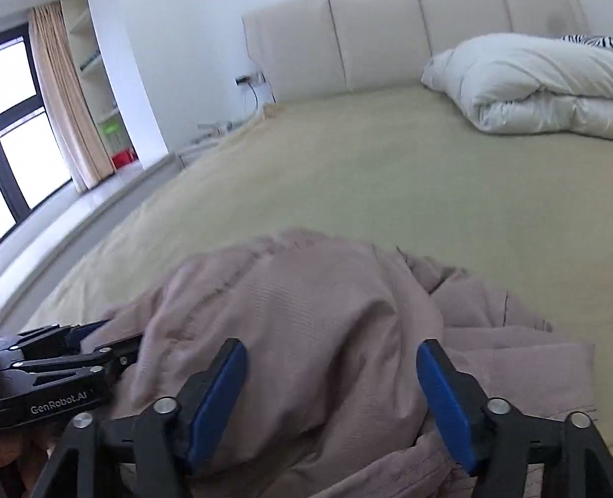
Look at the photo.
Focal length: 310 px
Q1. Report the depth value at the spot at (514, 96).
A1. roughly 551 mm

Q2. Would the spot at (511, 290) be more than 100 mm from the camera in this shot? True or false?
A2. true

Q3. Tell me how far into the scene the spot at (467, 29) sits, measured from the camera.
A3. roughly 1037 mm

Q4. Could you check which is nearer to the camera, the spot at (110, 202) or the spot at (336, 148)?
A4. the spot at (336, 148)

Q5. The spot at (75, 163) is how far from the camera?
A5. roughly 1730 mm

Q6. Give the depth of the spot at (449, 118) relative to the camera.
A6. roughly 786 mm

